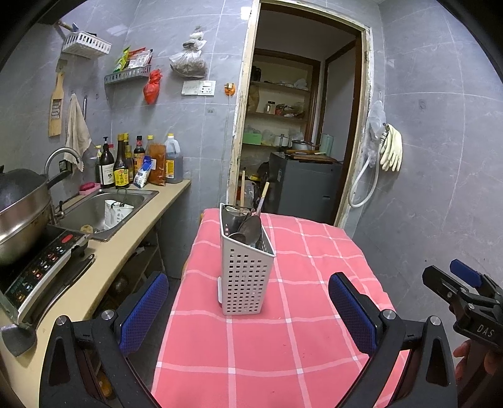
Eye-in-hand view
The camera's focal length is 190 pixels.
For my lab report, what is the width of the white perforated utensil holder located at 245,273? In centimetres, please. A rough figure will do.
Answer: around 7 centimetres
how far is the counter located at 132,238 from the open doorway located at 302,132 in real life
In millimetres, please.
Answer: around 2165 millimetres
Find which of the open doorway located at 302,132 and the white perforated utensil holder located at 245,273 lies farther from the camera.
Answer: the open doorway
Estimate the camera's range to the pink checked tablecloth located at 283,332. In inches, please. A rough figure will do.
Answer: around 11 inches
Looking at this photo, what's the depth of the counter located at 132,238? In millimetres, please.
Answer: around 463 millimetres
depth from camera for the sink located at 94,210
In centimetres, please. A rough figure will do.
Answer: around 70 centimetres
